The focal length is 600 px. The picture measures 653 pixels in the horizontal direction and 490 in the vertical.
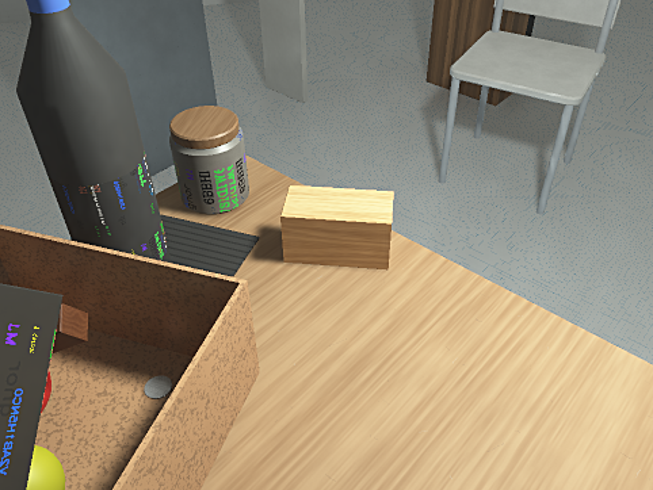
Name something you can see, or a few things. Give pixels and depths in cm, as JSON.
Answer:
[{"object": "coin", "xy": [157, 387], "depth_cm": 55.0}, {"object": "bottle", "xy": [87, 130], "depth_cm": 49.8}, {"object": "block", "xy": [336, 226], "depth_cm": 63.9}, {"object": "jar", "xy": [209, 159], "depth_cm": 69.3}]

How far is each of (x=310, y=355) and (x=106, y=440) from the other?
193mm

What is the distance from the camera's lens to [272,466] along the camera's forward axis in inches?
19.61

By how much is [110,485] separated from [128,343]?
5.75 inches

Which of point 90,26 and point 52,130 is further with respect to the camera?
point 90,26

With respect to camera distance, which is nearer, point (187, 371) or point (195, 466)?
point (187, 371)

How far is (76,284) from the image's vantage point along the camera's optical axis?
562mm

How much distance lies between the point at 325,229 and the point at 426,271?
0.406 ft

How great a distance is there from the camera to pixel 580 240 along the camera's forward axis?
203.3 cm

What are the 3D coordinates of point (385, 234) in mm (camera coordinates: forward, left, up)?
(638, -63, 11)

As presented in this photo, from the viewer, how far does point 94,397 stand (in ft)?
1.790

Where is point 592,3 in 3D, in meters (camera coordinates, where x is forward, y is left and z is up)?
(2.013, -0.905, 0.821)

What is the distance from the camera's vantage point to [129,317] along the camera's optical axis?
0.569 metres

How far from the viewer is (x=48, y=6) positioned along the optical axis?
457mm

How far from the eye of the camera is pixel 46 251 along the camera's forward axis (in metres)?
0.543

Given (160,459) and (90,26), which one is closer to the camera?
(160,459)

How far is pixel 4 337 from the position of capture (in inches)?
12.67

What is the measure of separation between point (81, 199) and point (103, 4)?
1.607 meters
